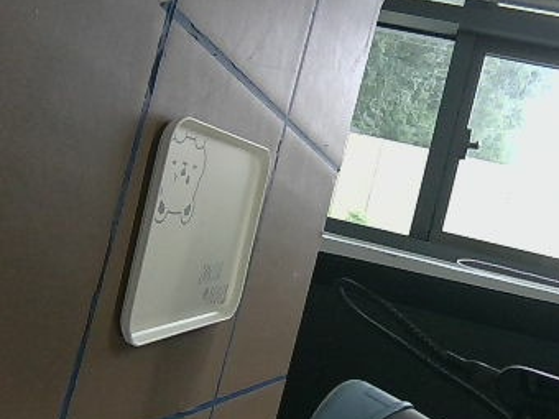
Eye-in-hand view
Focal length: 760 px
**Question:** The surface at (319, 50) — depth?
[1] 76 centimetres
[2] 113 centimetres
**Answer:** 2

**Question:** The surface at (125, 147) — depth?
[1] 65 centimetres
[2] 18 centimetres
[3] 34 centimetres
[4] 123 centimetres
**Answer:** 1

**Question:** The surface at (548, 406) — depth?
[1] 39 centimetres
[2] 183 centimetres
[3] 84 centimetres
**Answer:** 1

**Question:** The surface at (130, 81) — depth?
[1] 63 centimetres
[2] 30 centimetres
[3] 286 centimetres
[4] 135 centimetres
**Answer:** 1

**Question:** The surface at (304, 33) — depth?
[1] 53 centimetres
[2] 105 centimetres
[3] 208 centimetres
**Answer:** 2

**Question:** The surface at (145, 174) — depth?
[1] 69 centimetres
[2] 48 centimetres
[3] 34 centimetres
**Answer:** 1

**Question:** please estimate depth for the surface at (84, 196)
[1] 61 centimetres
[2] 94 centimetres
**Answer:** 1

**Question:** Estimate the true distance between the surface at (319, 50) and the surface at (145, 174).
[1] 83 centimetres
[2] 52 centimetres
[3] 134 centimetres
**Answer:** 2

